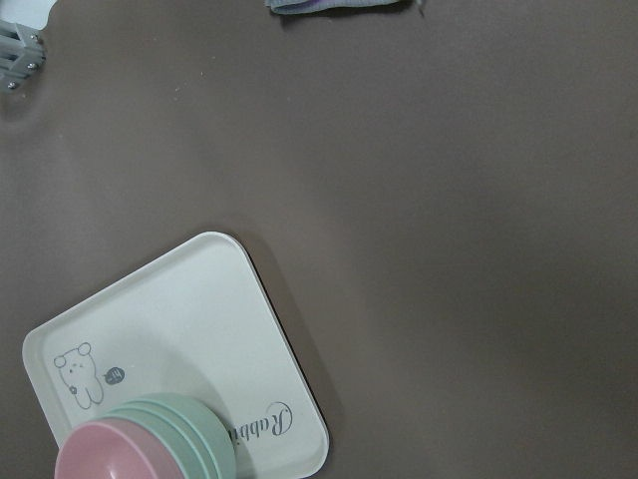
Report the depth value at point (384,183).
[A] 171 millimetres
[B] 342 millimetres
B
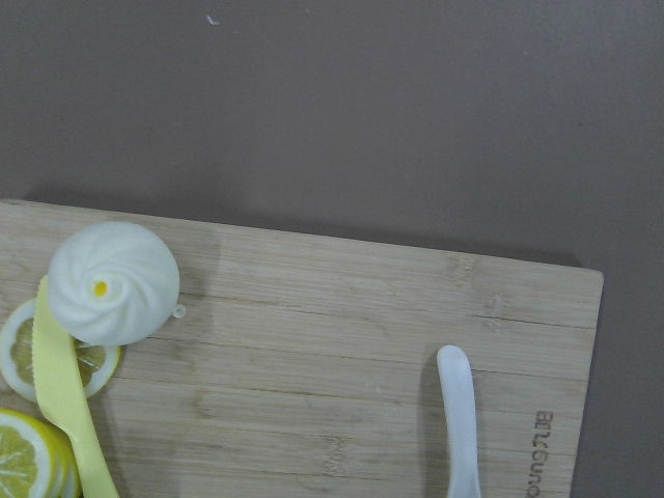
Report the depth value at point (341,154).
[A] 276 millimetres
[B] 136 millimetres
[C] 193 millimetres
A
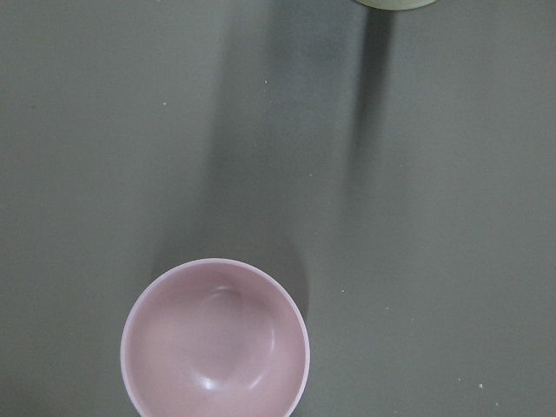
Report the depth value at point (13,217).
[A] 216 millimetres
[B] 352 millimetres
B
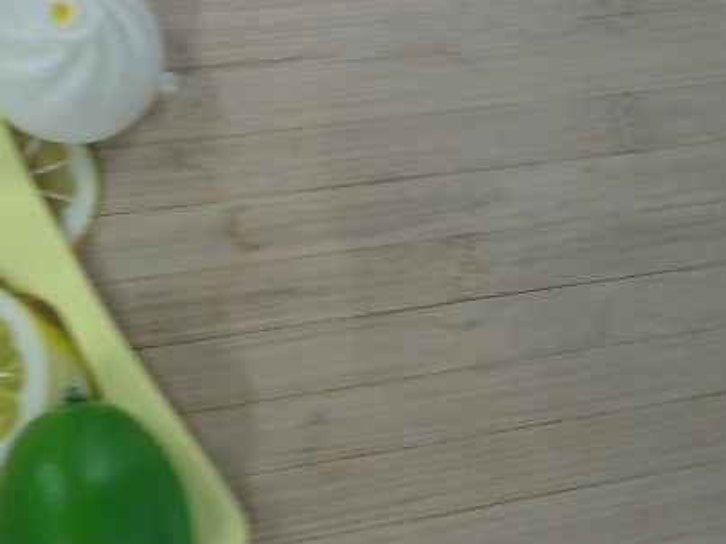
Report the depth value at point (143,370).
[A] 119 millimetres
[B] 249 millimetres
B
